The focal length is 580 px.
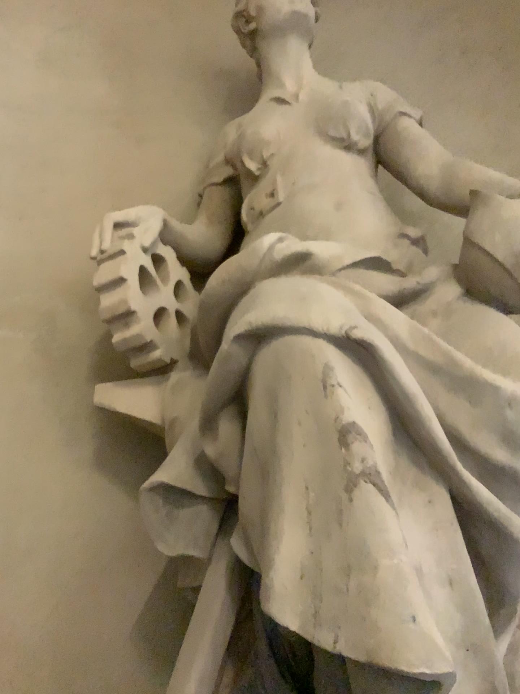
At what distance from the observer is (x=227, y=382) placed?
1357mm

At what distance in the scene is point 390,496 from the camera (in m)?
1.03

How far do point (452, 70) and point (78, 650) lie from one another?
10.3ft

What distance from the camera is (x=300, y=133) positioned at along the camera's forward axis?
7.39 feet

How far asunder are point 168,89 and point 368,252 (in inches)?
69.4

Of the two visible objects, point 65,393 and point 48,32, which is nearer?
point 65,393

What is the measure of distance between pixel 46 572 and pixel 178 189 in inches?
69.4

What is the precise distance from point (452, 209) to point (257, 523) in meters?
1.34

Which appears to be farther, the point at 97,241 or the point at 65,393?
the point at 65,393

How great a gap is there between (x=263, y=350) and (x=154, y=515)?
0.61m

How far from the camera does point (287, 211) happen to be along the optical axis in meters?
2.08

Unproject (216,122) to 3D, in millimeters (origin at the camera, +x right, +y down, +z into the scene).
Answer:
(-226, -1134, 2969)

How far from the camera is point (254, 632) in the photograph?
5.31 ft

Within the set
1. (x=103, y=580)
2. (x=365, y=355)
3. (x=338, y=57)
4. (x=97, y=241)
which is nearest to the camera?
(x=365, y=355)

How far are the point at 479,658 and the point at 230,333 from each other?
87cm

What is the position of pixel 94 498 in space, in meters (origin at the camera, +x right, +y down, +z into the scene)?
(-0.61, 0.57, 2.15)

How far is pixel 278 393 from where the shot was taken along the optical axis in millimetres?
1161

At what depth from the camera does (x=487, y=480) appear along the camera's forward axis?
1364 mm

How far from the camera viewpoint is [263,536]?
1.15 meters

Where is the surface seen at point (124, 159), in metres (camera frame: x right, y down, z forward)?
(-0.63, -0.85, 2.69)

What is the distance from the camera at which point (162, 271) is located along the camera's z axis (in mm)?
2021

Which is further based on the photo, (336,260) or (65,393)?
(65,393)

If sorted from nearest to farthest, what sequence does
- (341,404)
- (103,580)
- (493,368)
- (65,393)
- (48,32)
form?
(341,404) → (493,368) → (103,580) → (65,393) → (48,32)
